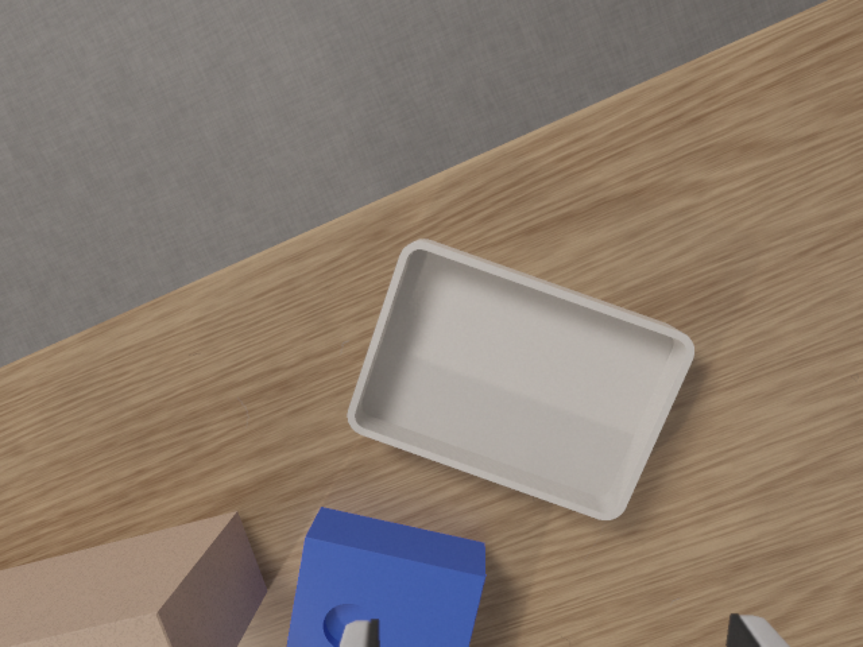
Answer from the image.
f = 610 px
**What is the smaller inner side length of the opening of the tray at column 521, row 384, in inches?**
4.0

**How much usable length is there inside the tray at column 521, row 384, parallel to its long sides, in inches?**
5.9

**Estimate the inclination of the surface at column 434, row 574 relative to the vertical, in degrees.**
89

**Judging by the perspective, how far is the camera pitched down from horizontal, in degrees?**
78

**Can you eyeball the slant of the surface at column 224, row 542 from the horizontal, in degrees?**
90

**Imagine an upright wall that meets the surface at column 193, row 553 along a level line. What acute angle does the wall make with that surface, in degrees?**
0

